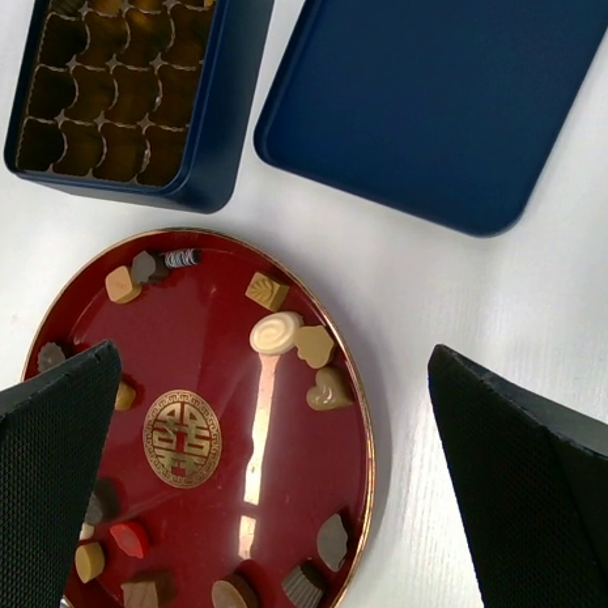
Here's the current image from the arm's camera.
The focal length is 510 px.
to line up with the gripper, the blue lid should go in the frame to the left.
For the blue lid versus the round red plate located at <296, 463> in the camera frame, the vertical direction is up.
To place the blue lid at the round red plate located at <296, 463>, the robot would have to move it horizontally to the left in the image.
